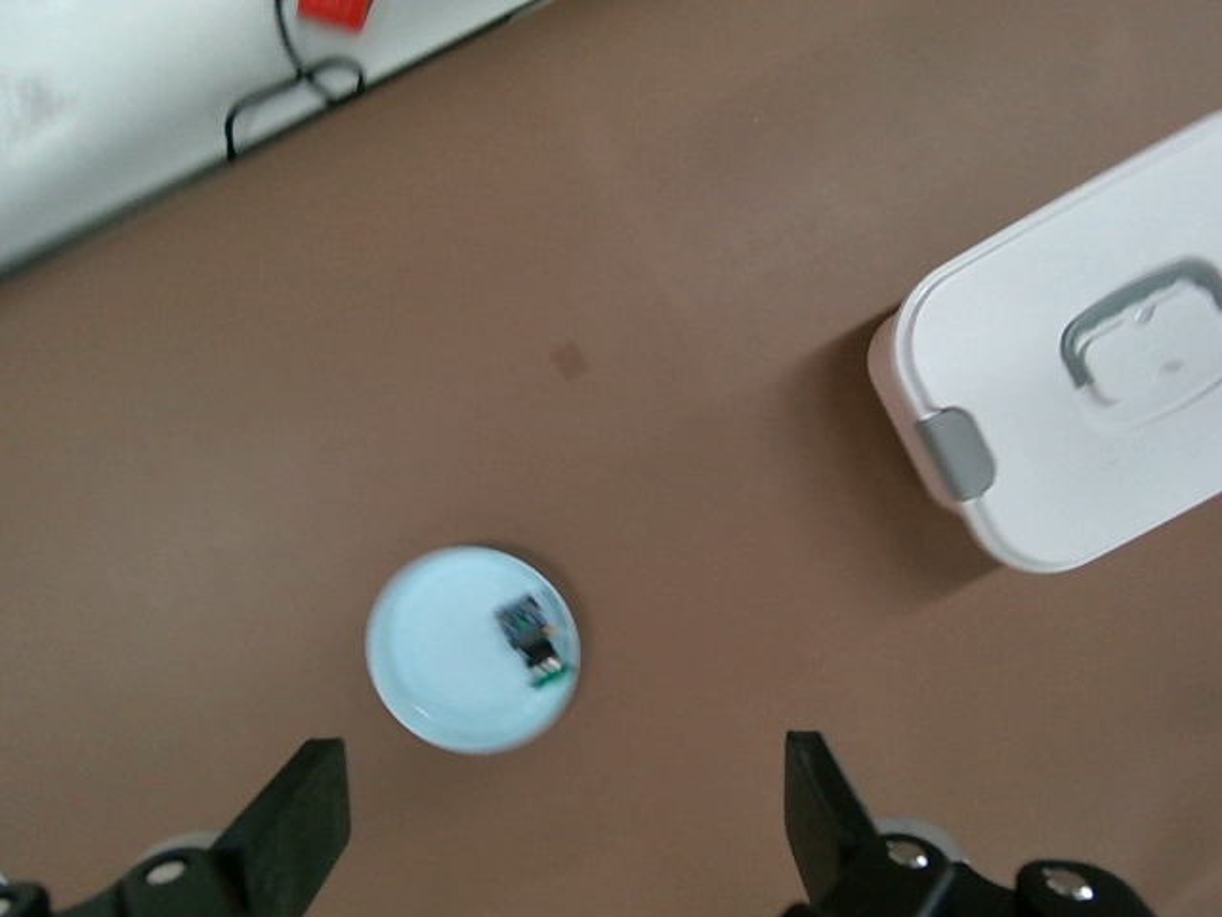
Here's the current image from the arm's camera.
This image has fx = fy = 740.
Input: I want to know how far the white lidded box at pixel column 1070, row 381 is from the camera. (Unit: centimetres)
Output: 51.0 centimetres.
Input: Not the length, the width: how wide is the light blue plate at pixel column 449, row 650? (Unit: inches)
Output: 7.6 inches.
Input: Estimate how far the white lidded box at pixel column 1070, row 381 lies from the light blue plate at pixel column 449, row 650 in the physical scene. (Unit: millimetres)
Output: 545 millimetres.
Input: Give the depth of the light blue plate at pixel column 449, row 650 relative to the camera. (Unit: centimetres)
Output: 67.5 centimetres.
